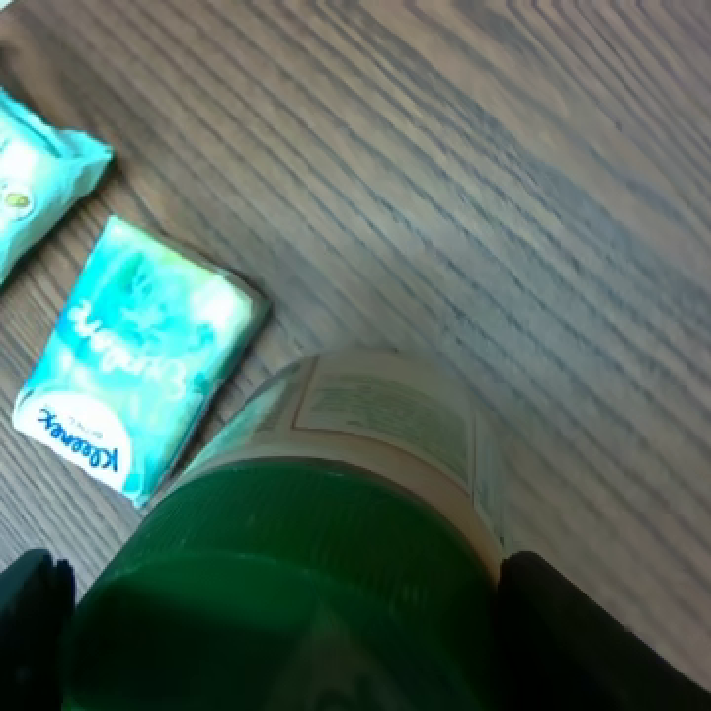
How broad is the teal box at (160, 316) in m?
Answer:
0.05 metres
Whats the length of the teal box at (160, 316)
I need it in m.
Answer:
0.07 metres
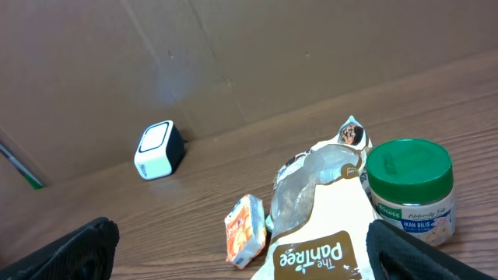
Whats the length of the orange packet
I need it in m.
Answer:
0.08 metres
